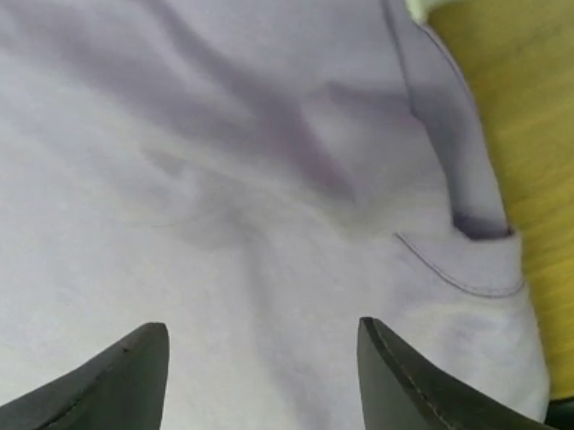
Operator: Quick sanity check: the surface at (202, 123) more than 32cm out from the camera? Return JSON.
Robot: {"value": false}
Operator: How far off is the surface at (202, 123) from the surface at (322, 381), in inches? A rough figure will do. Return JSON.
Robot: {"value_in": 5}
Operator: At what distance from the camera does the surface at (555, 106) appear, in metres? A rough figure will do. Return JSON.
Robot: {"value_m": 0.18}
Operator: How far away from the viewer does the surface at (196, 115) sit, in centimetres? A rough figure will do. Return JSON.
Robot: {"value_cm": 21}
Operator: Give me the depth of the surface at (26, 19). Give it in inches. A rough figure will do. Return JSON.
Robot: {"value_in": 8}
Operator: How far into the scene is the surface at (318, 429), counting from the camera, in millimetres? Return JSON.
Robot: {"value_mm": 292}
